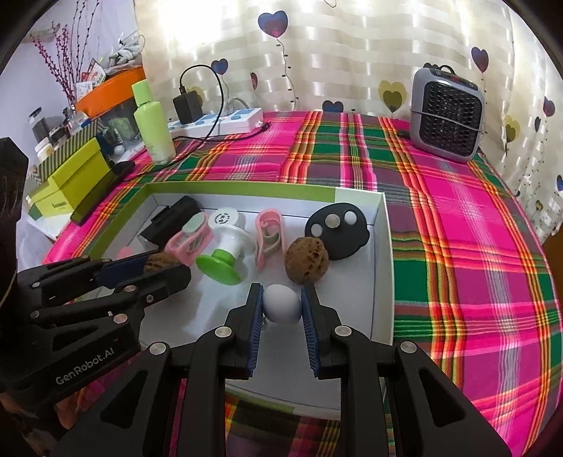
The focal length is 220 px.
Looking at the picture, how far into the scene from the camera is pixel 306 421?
0.086 metres

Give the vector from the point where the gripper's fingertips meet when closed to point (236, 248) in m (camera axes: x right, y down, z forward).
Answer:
(-0.030, -0.028, 0.013)

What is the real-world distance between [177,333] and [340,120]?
1.309 ft

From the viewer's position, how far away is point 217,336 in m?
0.074

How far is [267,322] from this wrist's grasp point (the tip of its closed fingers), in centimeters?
2.1

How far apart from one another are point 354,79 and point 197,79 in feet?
1.253

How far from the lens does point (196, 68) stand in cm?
39.5

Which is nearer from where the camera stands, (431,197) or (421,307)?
(421,307)

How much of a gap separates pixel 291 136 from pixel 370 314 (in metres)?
0.280

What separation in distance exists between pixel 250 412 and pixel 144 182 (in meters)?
0.329

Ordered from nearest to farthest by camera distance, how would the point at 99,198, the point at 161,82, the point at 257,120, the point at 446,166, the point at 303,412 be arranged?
the point at 303,412 < the point at 446,166 < the point at 99,198 < the point at 257,120 < the point at 161,82

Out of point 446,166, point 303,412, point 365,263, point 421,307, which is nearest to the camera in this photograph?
point 303,412

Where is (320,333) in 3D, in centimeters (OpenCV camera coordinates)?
(1.5, 3.7, 7.6)

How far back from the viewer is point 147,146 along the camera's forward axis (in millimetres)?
288

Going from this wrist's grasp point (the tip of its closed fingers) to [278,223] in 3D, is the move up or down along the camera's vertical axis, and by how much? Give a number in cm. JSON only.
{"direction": "up", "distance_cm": 4.6}

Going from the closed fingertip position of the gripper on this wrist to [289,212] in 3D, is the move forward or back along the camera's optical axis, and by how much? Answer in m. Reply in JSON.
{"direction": "forward", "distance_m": 0.052}

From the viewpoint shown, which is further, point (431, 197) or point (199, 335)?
point (431, 197)

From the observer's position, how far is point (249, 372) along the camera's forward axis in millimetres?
65

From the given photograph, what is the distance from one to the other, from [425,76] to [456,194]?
0.163 metres

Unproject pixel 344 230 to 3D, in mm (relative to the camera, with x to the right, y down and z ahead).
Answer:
(44, -4, 143)

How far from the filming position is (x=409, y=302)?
12.3 cm

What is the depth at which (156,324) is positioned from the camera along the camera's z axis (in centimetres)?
13.4

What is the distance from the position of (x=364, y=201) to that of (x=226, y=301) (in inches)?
4.90

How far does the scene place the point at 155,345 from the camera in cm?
6.4

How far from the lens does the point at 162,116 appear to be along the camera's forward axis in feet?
0.895

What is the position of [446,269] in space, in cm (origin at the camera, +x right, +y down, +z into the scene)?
(13.2, 2.6, 13.3)
